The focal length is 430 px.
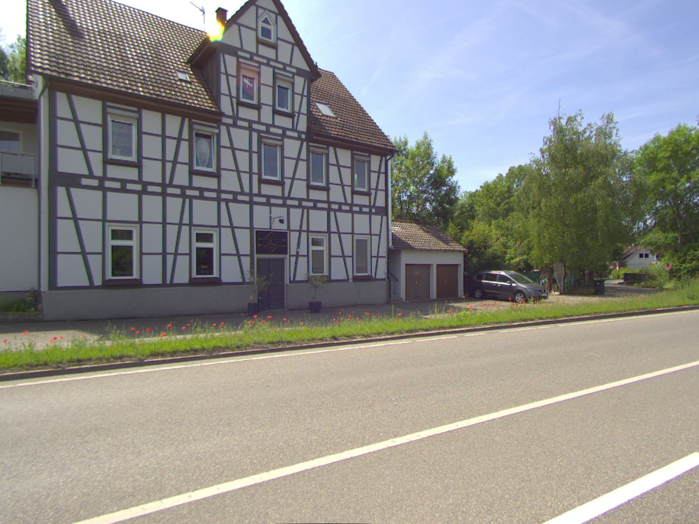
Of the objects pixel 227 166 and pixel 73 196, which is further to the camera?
pixel 227 166

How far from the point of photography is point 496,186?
68130 millimetres

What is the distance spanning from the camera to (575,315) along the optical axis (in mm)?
12858

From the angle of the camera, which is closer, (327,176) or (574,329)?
(574,329)

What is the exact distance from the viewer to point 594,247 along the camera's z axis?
101 feet

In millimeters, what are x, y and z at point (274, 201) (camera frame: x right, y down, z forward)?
(-3523, -2678, 19898)

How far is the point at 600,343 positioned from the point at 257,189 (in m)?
14.9

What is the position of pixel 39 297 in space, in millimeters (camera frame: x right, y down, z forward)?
(-10526, 1163, 14102)

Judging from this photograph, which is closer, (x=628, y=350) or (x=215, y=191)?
(x=628, y=350)

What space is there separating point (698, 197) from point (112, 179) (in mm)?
44995

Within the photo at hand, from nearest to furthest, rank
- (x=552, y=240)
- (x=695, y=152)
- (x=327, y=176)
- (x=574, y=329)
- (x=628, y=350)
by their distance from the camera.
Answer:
1. (x=628, y=350)
2. (x=574, y=329)
3. (x=327, y=176)
4. (x=552, y=240)
5. (x=695, y=152)

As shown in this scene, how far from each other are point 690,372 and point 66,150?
58.4 ft

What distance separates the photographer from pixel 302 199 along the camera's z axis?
68.5 ft

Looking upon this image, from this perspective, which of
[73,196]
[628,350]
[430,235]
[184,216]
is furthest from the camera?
[430,235]

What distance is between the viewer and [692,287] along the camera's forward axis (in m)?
22.9

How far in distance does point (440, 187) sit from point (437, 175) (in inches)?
45.0

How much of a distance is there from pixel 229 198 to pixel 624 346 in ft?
49.5

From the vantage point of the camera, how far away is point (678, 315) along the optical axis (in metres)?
13.6

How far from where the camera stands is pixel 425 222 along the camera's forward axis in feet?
100

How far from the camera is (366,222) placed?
23495 millimetres

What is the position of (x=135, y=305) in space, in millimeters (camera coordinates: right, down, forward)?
(-8129, 1564, 15931)

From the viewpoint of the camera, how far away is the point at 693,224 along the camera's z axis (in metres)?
45.0

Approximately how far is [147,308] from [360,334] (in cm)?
1101
